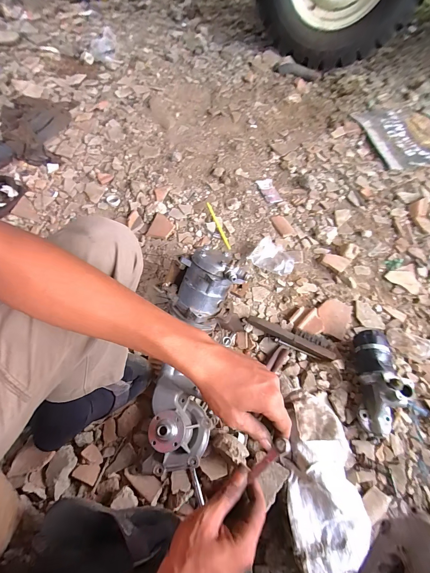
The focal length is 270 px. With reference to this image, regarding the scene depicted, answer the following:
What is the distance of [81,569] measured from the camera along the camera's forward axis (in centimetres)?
43.8

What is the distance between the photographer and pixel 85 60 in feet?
4.481

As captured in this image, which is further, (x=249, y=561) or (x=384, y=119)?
(x=384, y=119)

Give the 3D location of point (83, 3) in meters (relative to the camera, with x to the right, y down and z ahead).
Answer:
(-0.879, -1.892, 1.786)

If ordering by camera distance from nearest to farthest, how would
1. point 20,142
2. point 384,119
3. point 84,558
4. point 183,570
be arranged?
point 183,570, point 84,558, point 20,142, point 384,119

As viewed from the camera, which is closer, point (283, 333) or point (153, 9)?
point (283, 333)

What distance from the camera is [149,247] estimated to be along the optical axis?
0.840 metres

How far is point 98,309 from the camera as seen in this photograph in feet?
0.865

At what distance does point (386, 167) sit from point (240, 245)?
0.739 m

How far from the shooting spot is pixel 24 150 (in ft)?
3.399

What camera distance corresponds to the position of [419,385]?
67.1 cm

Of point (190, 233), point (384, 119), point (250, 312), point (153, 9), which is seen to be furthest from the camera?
point (153, 9)

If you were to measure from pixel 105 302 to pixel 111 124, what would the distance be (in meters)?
1.159

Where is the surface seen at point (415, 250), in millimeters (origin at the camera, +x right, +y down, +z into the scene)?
(657, -119, 879)

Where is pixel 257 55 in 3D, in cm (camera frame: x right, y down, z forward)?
(22.9, -124.5, 144.0)

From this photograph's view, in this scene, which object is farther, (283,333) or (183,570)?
(283,333)

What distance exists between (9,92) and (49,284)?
4.889 ft

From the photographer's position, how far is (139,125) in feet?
3.689

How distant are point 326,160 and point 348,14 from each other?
2.791 ft

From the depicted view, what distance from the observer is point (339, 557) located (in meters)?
0.478

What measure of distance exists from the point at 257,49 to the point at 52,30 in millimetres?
1228

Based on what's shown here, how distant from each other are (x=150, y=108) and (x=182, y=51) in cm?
57.8

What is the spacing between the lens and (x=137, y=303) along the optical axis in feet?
0.924
